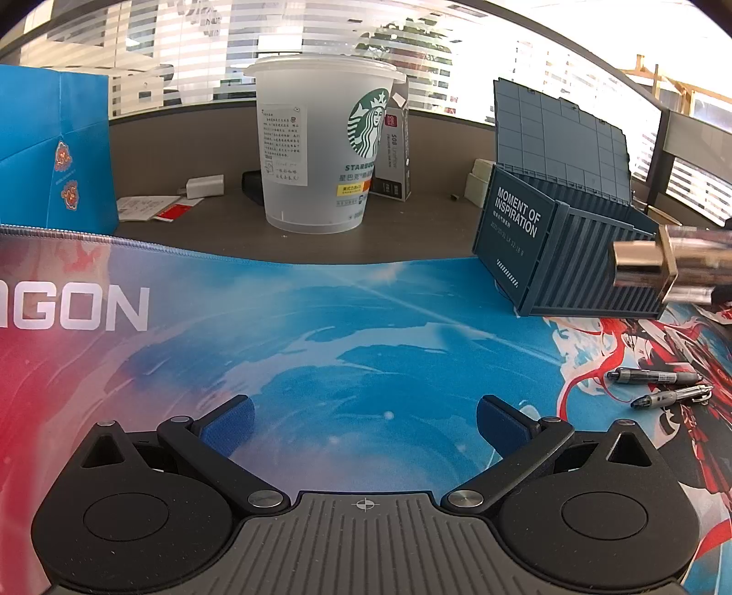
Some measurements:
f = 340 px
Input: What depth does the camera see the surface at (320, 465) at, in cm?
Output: 13.9 cm.
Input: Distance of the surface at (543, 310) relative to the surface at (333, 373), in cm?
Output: 17.9 cm.
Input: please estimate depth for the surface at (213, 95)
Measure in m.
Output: 0.373 m.
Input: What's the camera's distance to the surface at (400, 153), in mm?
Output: 396 mm.
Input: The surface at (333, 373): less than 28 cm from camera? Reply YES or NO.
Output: YES.
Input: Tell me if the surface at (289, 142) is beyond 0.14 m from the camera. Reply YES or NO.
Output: YES.
